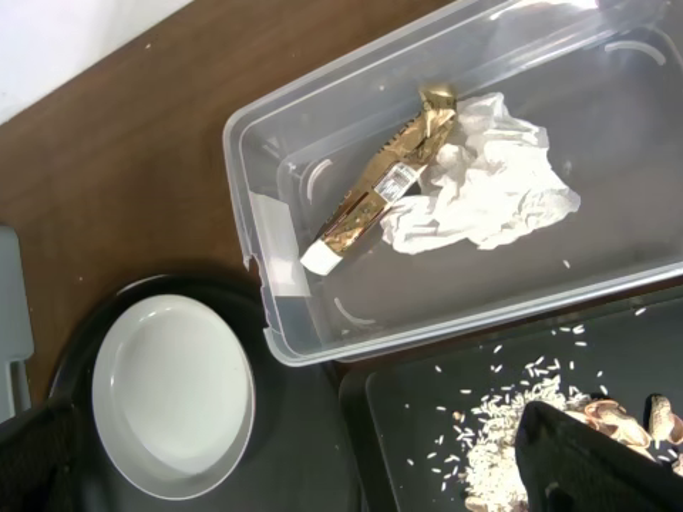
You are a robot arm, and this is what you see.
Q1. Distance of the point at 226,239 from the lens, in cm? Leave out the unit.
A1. 43.9

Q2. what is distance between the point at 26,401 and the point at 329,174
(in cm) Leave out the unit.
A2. 42.9

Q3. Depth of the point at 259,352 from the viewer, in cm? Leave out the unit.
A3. 41.1

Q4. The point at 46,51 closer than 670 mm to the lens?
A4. Yes.

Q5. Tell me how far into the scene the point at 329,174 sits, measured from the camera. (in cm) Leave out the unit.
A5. 40.8

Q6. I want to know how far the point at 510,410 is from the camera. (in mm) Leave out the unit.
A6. 345

